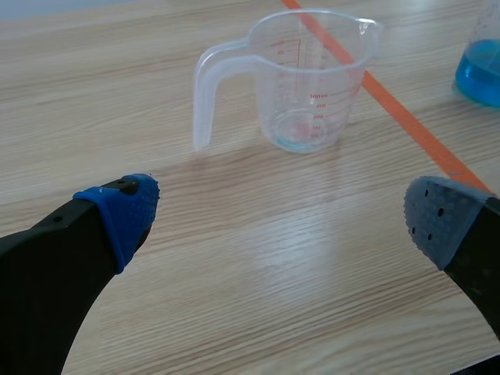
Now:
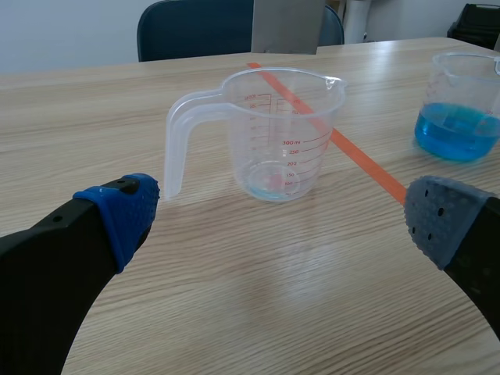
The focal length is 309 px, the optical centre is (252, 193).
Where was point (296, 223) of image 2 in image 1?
[320, 174]
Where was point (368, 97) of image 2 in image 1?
[409, 31]
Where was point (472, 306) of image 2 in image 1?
hidden
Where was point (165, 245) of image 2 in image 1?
[197, 194]
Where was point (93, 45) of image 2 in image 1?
out of view
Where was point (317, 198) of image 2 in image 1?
[343, 148]
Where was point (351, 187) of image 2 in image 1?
[379, 137]
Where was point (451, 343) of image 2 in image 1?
[458, 290]
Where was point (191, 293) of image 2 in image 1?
[221, 238]
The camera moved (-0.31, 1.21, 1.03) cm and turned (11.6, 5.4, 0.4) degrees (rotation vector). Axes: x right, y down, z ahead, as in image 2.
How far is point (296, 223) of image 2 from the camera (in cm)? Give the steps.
Match in image 1: (320, 174)
Lens distortion: small
With the camera's turn undone = (320, 174) rotated by (-11.6, -5.4, -0.4) degrees = (290, 236)
Shift in y = 236 - 223 = 13 px
Pixels from centre = 236 - 193 = 43 px
Depth = (focal length * move down - pixels from centre * move ahead) / shift = (309 * 1.21 - 43 * 1.03) / 13 = (373.89 - 44.29) / 13 = 329.6 / 13 = 25.4 cm
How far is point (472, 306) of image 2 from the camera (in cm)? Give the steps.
Match in image 1: hidden, so can't triangulate
Depth by eye ~ 19.3 cm
